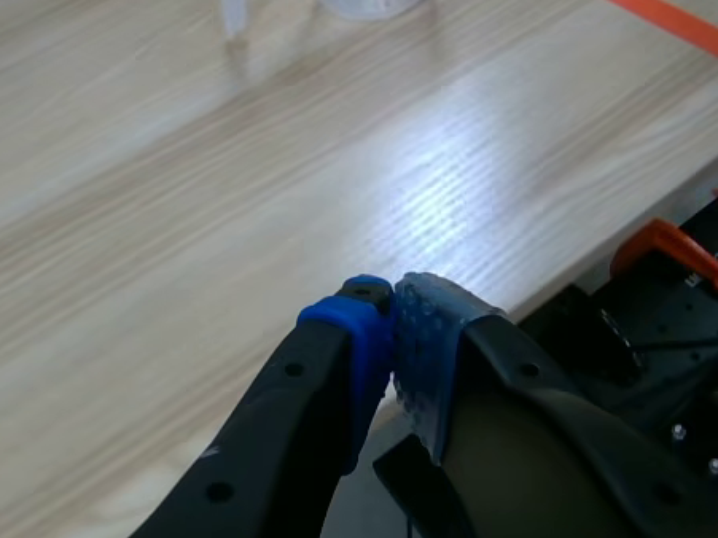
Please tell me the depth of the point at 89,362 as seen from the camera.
I'd estimate 11 in.

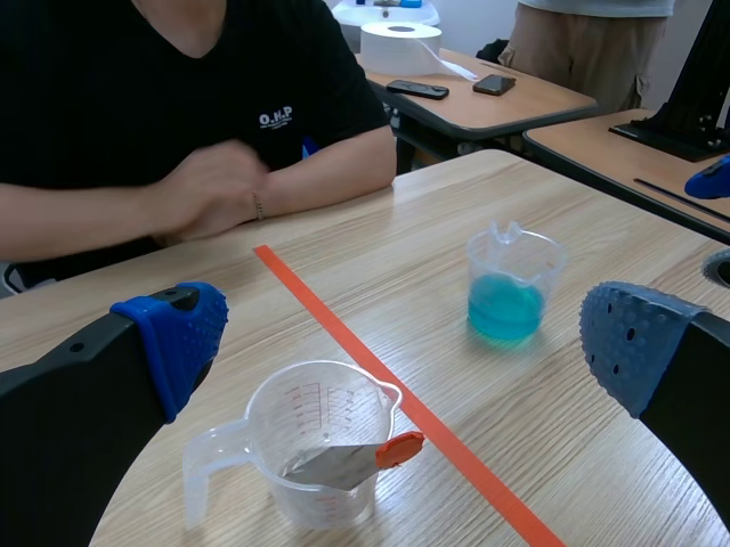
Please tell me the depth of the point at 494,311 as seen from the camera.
I'd estimate 17 in.

